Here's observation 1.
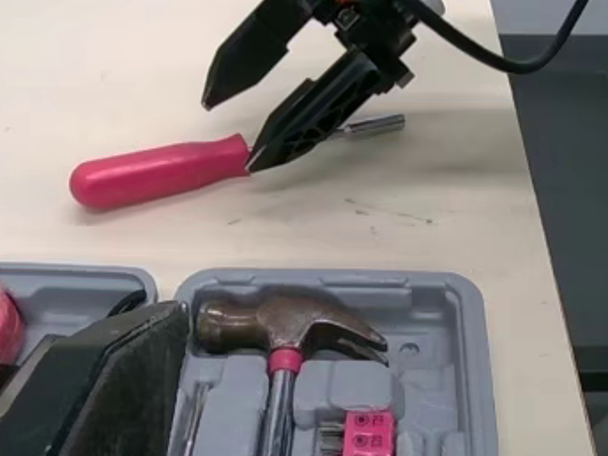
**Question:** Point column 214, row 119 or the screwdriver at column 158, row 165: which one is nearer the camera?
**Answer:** The screwdriver at column 158, row 165

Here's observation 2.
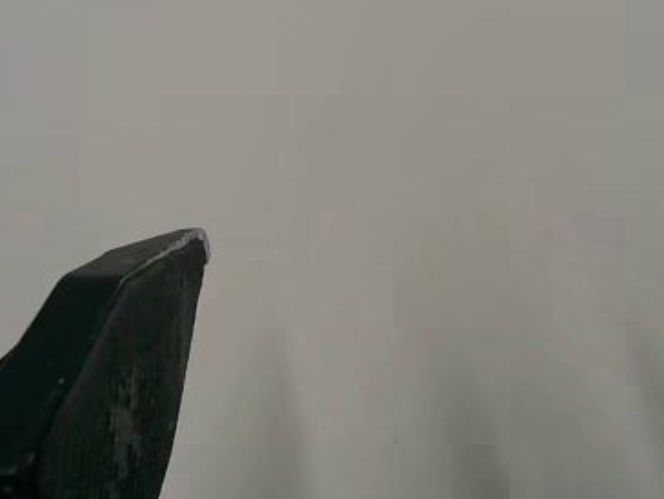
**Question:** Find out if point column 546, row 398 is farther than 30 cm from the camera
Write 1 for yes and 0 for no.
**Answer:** 0

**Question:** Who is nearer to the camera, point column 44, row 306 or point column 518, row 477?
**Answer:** Point column 44, row 306

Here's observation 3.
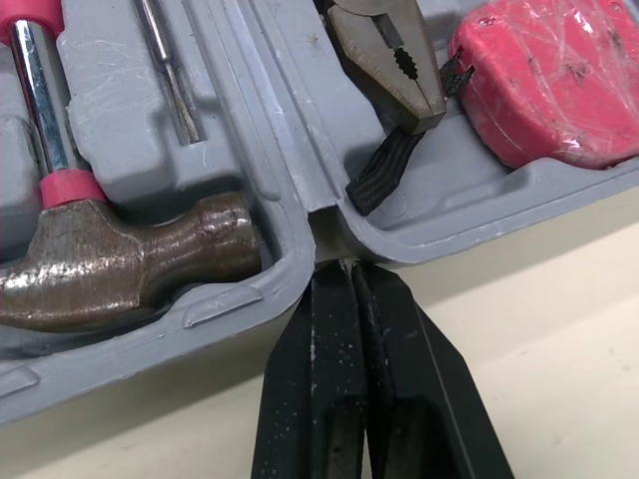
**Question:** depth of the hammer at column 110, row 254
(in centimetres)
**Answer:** Approx. 8 cm

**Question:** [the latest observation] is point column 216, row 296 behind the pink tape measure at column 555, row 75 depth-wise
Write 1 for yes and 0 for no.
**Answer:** 0

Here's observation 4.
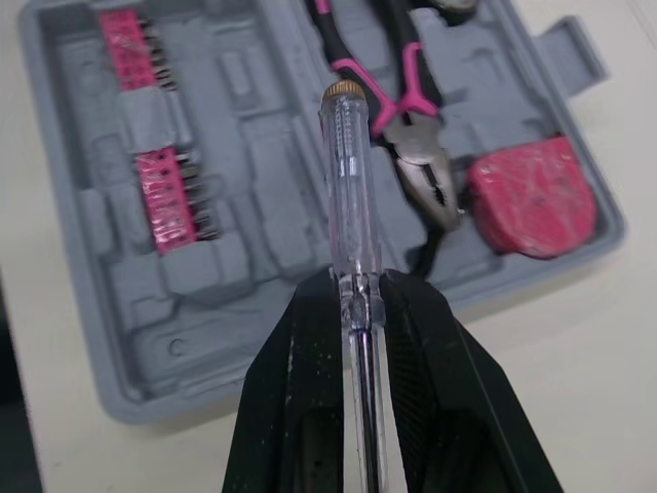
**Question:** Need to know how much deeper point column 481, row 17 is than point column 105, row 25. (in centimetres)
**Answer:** Approx. 3 cm

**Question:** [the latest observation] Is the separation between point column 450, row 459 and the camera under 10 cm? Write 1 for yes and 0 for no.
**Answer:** 1

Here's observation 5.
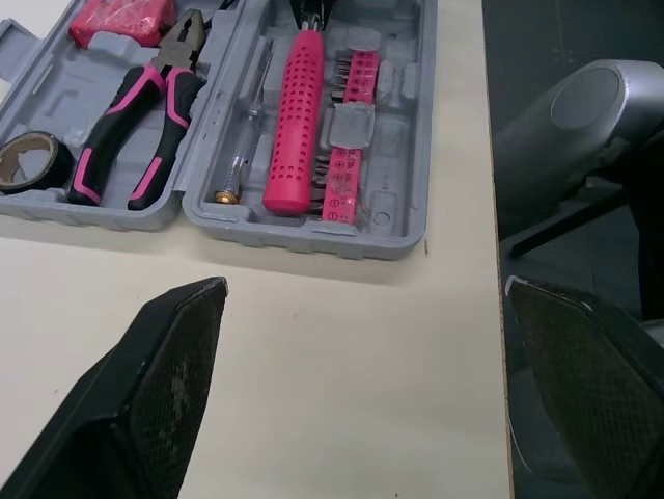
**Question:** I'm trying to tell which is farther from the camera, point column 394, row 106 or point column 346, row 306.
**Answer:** Point column 394, row 106

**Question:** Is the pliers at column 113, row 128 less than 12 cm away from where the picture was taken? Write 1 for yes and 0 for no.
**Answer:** 0

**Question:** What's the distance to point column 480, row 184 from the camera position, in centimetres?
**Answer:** Approx. 23 cm

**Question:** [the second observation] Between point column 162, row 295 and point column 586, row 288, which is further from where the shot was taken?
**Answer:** Point column 586, row 288

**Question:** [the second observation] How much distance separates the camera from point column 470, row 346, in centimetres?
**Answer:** Approx. 15 cm

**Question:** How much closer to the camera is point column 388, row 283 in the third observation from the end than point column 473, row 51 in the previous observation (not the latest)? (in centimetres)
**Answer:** 13 cm

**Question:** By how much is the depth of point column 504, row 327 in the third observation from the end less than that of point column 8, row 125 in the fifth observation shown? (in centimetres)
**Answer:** 13 cm

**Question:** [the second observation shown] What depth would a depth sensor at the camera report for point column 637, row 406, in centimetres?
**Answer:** Approx. 14 cm

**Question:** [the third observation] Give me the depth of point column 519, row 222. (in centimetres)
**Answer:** Approx. 9 cm

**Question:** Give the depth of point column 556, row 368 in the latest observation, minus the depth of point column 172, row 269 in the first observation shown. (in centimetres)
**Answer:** -23 cm

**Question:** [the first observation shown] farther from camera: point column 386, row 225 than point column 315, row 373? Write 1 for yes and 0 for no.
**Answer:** 1

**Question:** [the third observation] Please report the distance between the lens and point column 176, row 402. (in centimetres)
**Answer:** Approx. 9 cm

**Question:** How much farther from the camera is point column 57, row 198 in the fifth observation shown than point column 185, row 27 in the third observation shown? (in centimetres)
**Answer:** 11 cm

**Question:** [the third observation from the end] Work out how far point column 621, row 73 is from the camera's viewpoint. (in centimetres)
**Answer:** Approx. 11 cm

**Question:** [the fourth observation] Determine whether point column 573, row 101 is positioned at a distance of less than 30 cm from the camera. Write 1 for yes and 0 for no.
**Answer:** 1

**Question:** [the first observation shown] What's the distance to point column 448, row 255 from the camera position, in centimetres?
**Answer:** Approx. 31 cm

